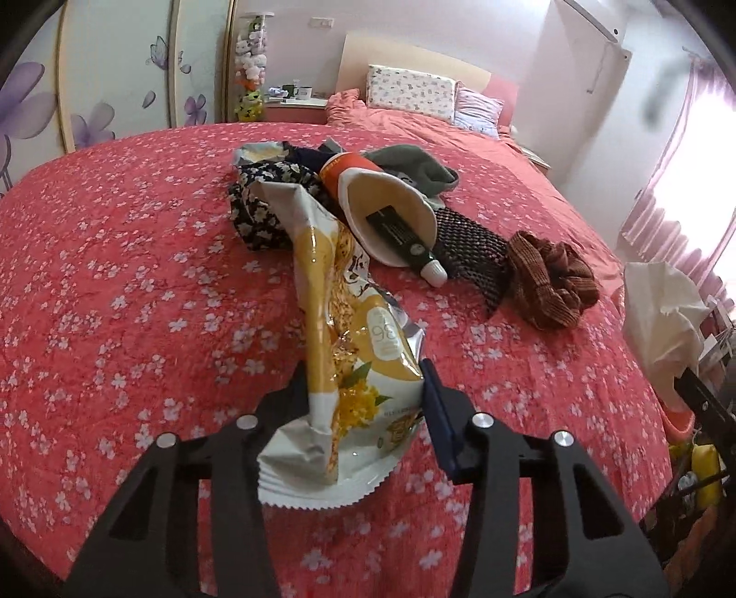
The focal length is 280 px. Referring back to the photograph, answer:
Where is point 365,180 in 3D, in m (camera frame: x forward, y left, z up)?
(0.143, 0.001, 0.065)

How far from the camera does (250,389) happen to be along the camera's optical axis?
0.12 meters

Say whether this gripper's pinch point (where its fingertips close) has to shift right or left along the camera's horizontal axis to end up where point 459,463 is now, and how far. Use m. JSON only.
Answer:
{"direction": "right", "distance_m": 0.025}

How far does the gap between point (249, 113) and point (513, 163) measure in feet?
5.92

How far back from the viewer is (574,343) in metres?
0.19

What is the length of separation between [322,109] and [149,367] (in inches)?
74.30

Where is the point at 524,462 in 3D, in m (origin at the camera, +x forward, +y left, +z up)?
(0.060, -0.044, -0.045)

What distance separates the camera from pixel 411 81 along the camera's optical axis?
4.921 feet

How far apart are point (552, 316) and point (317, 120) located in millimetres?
1884

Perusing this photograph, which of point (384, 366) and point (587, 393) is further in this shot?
point (587, 393)

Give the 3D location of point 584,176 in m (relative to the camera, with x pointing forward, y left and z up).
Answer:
(2.085, -2.273, 1.297)

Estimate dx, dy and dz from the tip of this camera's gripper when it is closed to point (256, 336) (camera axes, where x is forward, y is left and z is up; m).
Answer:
(0.009, 0.057, 0.016)

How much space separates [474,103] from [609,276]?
5.357ft

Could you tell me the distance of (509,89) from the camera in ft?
5.33

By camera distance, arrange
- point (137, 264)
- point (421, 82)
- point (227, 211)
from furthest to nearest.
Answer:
point (421, 82)
point (227, 211)
point (137, 264)

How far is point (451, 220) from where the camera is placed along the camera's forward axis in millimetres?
229

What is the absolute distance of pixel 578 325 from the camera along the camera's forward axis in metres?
0.20

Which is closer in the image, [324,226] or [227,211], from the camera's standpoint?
[324,226]

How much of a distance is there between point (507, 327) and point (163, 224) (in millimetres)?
275

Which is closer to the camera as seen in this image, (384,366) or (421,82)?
(384,366)

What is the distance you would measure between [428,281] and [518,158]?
6.407ft

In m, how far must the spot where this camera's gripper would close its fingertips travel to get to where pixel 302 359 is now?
0.03

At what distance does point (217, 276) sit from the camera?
15.9 centimetres

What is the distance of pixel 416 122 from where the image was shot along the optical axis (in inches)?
57.17

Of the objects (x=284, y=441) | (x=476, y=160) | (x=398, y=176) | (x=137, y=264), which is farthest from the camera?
(x=476, y=160)

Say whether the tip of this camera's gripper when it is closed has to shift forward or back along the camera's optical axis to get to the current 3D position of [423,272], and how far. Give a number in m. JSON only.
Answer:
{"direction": "forward", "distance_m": 0.055}

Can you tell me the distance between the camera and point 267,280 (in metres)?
0.17
